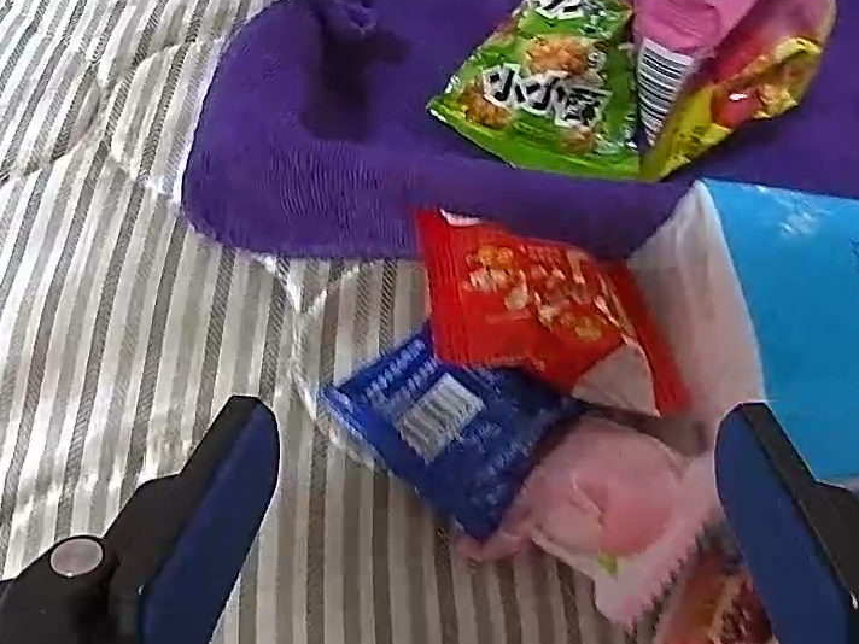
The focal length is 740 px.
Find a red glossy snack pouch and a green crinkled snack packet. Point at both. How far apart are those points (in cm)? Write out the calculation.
Red glossy snack pouch: pixel (532, 304), depth: about 17.4 cm
Green crinkled snack packet: pixel (545, 92), depth: about 22.6 cm
Difference in the image plane: about 5.9 cm
Depth difference = 22.6 - 17.4 = 5.2 cm
Straight-line distance = sqrt(difference in the image plane^2 + depth difference^2) = sqrt(5.9^2 + 5.2^2) = 7.9 cm
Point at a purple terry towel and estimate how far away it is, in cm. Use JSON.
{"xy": [317, 152], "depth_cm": 18.3}
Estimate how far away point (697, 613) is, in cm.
16.8
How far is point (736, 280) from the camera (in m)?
0.172
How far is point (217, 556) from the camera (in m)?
0.083
